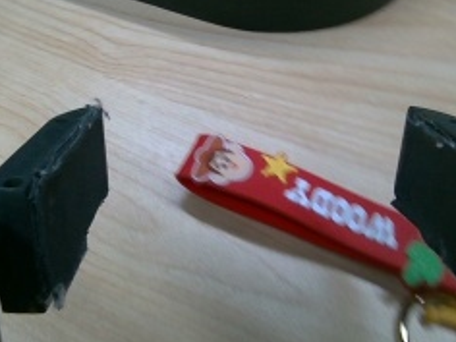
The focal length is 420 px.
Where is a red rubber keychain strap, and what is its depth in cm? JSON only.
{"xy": [248, 180], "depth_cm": 12.5}
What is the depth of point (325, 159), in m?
0.14
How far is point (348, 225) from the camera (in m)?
0.12
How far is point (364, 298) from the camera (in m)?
0.12
